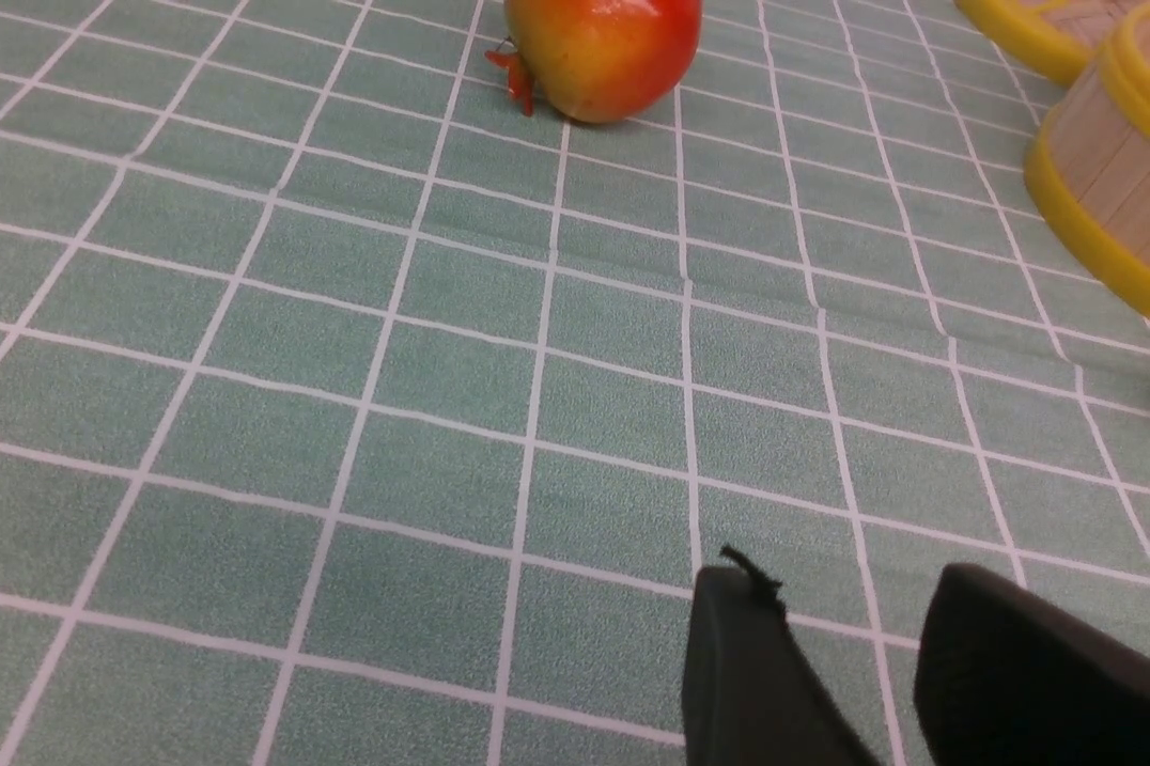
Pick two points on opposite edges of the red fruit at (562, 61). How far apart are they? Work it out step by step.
Physical size ≈ 8.0 cm
Opposite edges: (492, 61), (692, 61)
Apparent size = 692 - 492 = 200 px
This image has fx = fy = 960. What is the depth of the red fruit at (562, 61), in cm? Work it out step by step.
Distance from the camera = focal length · physical size / apparent size = 960 · 8.0 / 200 = 38.4 cm
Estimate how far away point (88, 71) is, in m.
0.355
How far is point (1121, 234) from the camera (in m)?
0.390
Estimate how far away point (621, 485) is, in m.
0.271
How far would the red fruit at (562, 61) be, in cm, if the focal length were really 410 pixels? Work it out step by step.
Distance from the camera = focal length · physical size / apparent size = 410 · 8.0 / 200 = 16.4 cm
